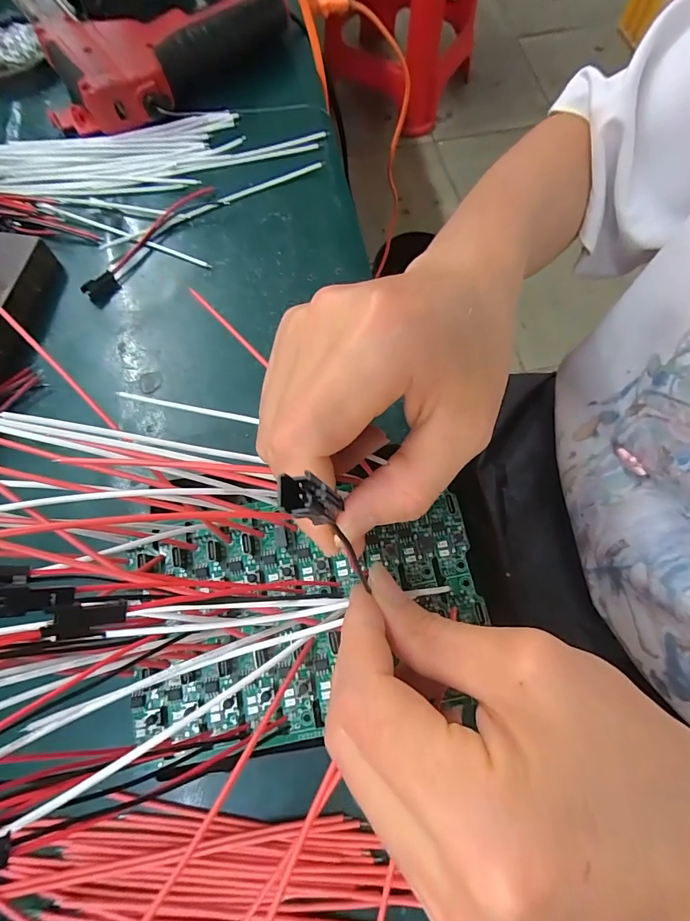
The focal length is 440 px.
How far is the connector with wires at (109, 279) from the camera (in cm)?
25.9
